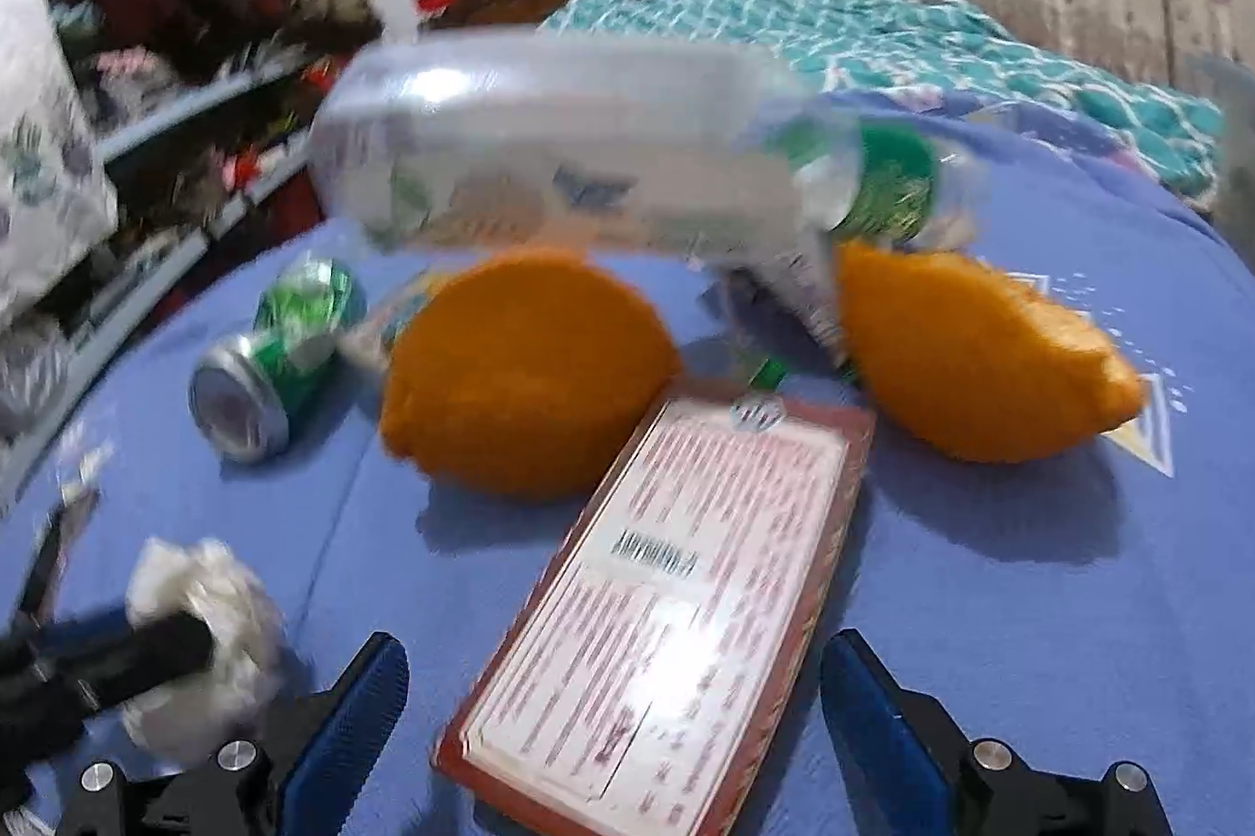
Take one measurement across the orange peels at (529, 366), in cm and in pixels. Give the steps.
Physical size: about 7.4 cm
Edge pixels: (449, 479), (598, 269)
Size in the image = sqrt((598 - 449)^2 + (479 - 269)^2) = 257 px
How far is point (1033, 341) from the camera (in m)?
0.10
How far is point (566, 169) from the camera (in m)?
0.12
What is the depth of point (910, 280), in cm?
12.0
